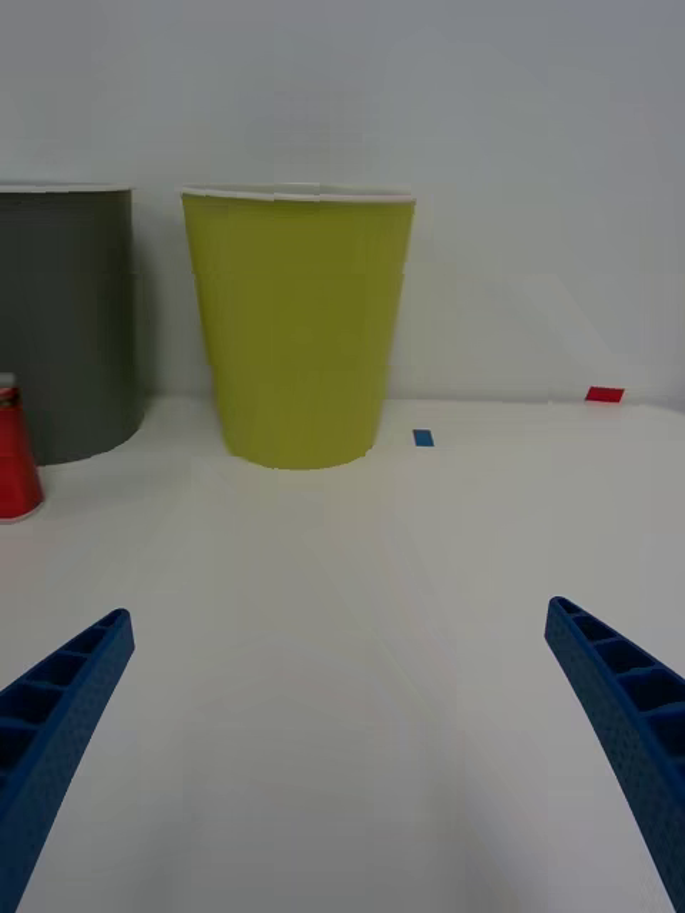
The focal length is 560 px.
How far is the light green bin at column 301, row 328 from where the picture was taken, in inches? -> It's about 17.7 inches away.
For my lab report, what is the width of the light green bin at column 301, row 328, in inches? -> 6.8 inches wide.
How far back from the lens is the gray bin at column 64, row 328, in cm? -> The depth is 45.7 centimeters.
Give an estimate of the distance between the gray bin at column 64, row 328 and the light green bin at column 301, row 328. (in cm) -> About 19.6 centimeters apart.
